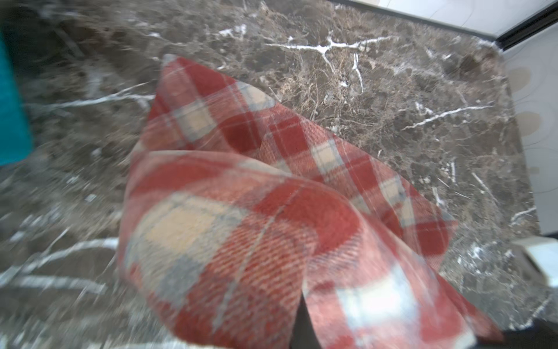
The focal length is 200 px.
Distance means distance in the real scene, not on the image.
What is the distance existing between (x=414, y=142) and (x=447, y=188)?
0.346ft

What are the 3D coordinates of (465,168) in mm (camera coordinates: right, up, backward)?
(379, 12, -391)

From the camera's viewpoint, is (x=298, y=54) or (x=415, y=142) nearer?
(x=298, y=54)

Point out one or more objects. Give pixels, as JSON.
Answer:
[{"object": "plaid cloth", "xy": [241, 211]}]

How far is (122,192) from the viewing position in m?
0.233

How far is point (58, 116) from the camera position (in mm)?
227

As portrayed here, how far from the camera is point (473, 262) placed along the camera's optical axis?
1.192 ft

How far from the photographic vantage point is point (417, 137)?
1.210ft

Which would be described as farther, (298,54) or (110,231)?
(298,54)

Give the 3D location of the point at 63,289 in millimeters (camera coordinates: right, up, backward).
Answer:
(-228, -114, -208)

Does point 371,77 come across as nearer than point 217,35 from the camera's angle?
No

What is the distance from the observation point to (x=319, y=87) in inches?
12.88

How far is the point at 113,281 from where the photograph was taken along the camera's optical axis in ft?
0.721

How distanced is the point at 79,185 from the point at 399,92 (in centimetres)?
50.8

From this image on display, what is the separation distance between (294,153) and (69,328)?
1.041 ft

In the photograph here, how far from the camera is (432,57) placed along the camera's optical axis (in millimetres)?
409

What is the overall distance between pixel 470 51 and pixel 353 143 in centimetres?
39.5

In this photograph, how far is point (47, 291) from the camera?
0.670ft
